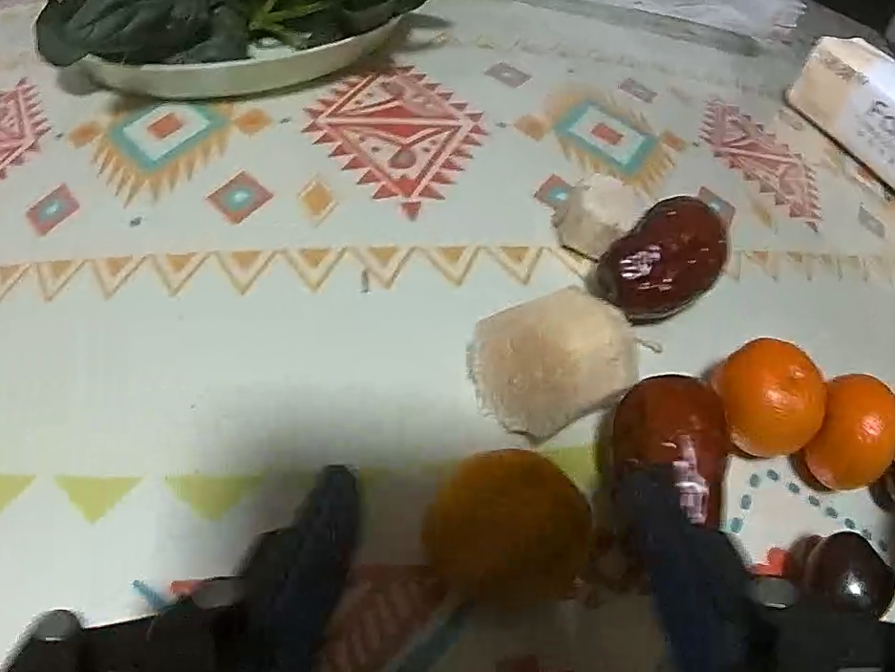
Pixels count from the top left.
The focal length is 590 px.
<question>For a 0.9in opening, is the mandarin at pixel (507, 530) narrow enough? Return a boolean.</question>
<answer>False</answer>
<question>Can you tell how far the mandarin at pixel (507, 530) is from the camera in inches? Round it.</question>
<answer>About 4in.</answer>
